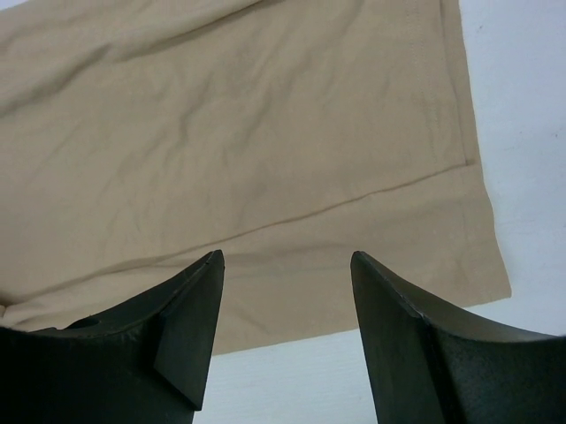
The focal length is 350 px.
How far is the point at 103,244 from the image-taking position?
0.977 ft

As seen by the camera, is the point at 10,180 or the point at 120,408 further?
the point at 10,180

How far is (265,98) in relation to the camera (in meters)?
0.265

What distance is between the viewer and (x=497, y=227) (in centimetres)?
27.2

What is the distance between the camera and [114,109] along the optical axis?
0.898ft

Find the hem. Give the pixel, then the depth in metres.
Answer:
[451,88], 0.254 metres

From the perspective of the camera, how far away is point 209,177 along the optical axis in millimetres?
280

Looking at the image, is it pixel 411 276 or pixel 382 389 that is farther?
pixel 411 276

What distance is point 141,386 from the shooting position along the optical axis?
6.9 centimetres

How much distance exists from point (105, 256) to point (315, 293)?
18.4cm

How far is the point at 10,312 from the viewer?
318mm

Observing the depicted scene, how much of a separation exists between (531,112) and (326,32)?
16.2cm

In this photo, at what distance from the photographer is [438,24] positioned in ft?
0.806

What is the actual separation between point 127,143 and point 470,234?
0.930 feet

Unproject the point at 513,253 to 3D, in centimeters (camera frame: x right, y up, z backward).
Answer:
(17.9, -2.8, -27.6)

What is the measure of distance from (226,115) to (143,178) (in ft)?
0.284

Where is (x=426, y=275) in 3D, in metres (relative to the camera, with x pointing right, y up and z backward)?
(0.112, -0.047, -0.284)

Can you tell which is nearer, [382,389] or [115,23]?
[382,389]
